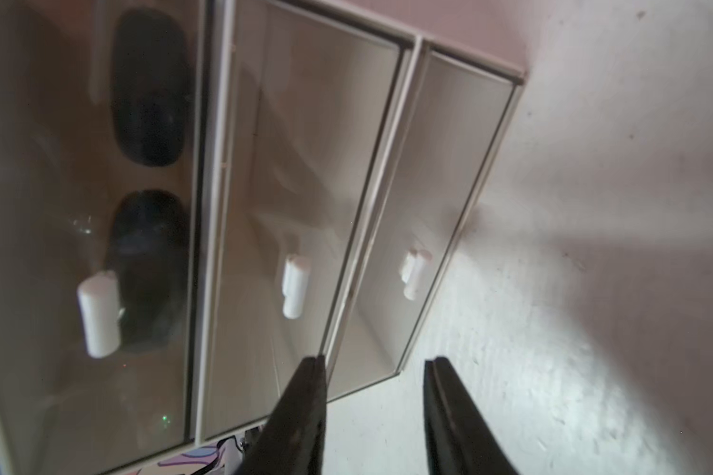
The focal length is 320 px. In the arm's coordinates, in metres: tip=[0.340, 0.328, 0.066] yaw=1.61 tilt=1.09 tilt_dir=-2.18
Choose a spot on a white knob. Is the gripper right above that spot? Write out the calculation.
White knob: at (98, 290)
Where the gripper would land: (498, 342)
Offset right in the image ~ -0.018 m
Offset up in the image ~ 0.026 m
Image right, in the arm's axes = (cos(yaw), sin(yaw)) = (cos(1.61), sin(1.61)) = (-0.039, 0.999)
Image up, in the arm's axes = (-sin(yaw), cos(yaw)) = (-0.999, -0.039)
Move = offset right * image right + offset up * image up = -0.018 * (-0.039, 0.999) + 0.026 * (-0.999, -0.039) = (-0.025, -0.019) m
New position = tip + move = (0.340, 0.328) + (-0.025, -0.019) = (0.315, 0.309) m
Length of the move = sqrt((-0.025)**2 + (-0.019)**2) = 0.031 m
Lined up (within 0.02 m)? 0.031 >= 0.02, so no
